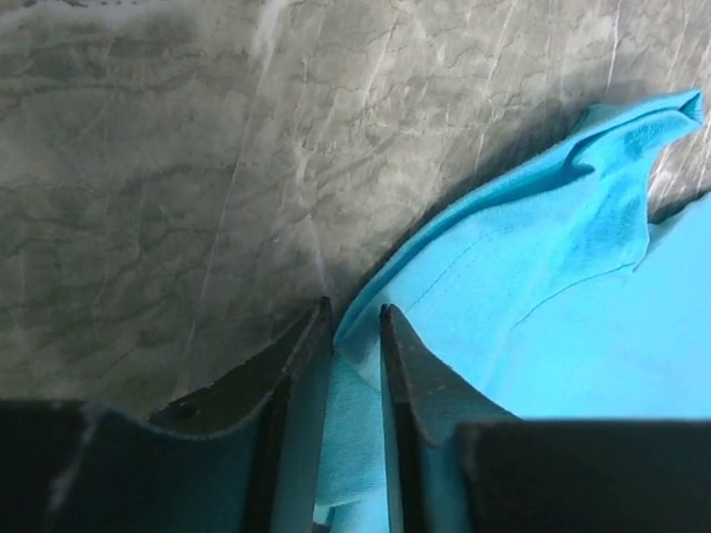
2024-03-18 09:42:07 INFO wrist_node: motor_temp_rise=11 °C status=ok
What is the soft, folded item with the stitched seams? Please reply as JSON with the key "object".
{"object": "a piece of cloth, possibly a garment"}
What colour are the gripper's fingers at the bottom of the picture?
The gripper's fingers are black.
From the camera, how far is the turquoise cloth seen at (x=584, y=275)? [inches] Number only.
8.3
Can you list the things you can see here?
I can see a bright blue folded fabric item, two dark gripper fingers, and a grey, streaky surface underneath.
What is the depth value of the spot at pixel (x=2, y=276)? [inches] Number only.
4.1
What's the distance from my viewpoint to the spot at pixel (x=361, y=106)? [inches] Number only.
5.3
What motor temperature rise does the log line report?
The log line reports a motor temperature rise of 11 °C.
